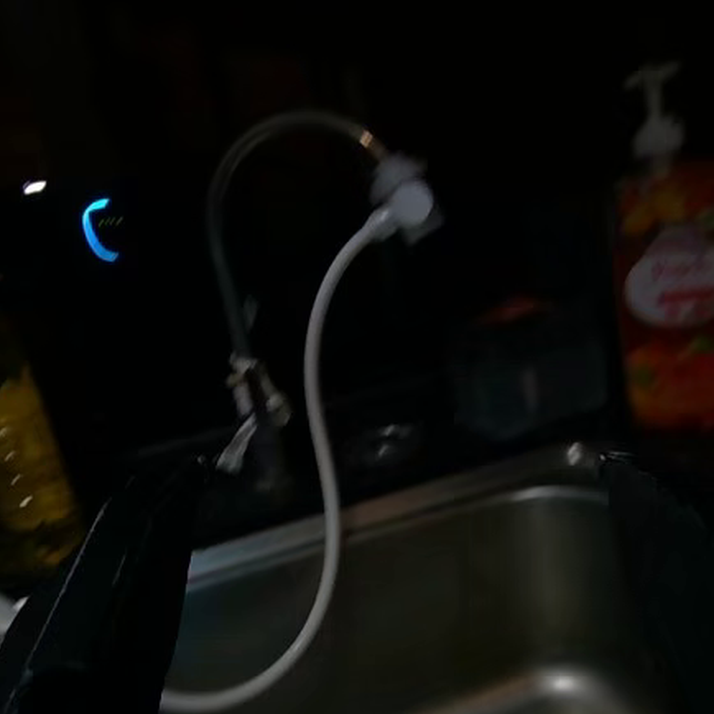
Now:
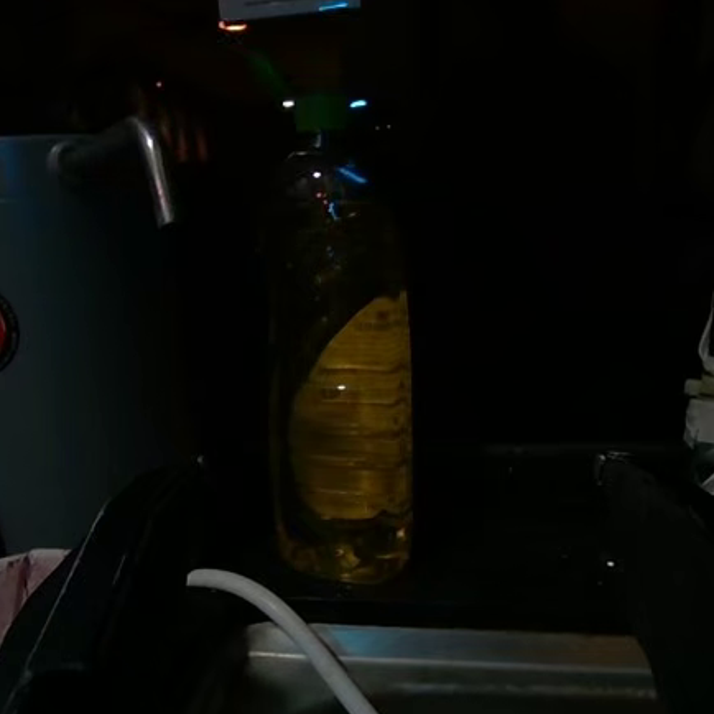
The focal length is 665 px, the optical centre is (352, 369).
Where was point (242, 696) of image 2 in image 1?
out of view
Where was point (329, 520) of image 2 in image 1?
[20, 533]
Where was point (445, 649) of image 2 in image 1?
hidden
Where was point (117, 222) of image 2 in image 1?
out of view
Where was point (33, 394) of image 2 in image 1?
out of view
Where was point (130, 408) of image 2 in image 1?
out of view
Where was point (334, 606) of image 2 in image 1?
[31, 587]
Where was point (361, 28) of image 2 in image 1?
out of view
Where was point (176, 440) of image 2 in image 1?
out of view
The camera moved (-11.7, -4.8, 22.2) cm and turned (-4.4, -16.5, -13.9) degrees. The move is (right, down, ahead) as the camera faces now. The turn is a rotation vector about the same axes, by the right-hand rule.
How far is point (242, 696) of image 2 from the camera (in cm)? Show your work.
Match in image 1: out of view, so can't triangulate
Depth by eye ≈ 34.3 cm
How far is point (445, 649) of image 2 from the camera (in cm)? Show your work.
Match in image 1: hidden, so can't triangulate
Depth by eye ≈ 35.1 cm
